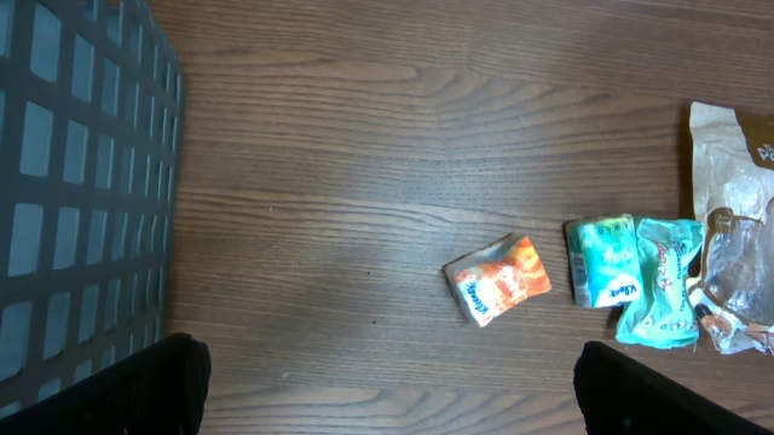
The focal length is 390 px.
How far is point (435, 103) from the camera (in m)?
0.351
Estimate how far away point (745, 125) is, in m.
0.361
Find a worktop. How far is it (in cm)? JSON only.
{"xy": [362, 121], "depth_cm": 34.4}
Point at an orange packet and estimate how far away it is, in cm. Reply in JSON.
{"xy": [498, 280], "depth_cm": 31.6}
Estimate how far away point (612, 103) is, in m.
0.368
